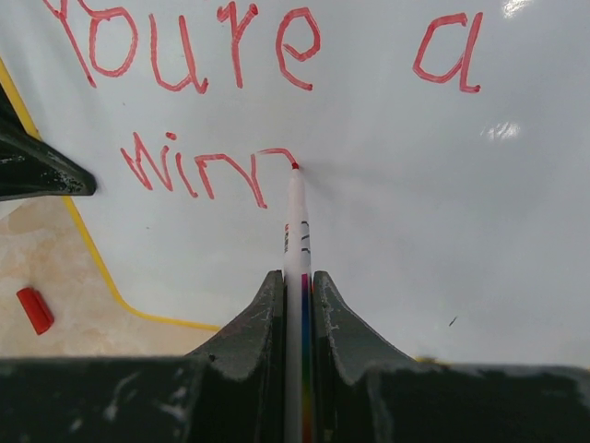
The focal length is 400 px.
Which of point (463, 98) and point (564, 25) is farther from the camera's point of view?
point (463, 98)

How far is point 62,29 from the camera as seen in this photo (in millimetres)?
173

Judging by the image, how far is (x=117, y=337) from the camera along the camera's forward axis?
1.139ft

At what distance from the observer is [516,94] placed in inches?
5.92

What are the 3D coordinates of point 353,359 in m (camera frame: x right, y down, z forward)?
(0.011, 0.025, 0.071)

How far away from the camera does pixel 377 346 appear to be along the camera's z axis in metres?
0.079

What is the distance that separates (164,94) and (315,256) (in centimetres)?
11.6

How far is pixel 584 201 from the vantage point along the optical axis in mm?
173

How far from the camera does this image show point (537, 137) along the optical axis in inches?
6.26

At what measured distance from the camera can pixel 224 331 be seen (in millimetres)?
89

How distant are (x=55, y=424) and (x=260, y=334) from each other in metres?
0.055

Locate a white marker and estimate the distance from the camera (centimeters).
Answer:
(296,231), 16.1 centimeters

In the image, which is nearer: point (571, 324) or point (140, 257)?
point (571, 324)

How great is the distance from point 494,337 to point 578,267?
7.3 centimetres

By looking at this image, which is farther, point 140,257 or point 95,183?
point 140,257

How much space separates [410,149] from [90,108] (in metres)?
0.154

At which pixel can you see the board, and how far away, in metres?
(494, 212), 0.187 metres

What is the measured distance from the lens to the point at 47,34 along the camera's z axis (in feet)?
0.577

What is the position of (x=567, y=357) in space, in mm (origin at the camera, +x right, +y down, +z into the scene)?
(176, 88, 246)
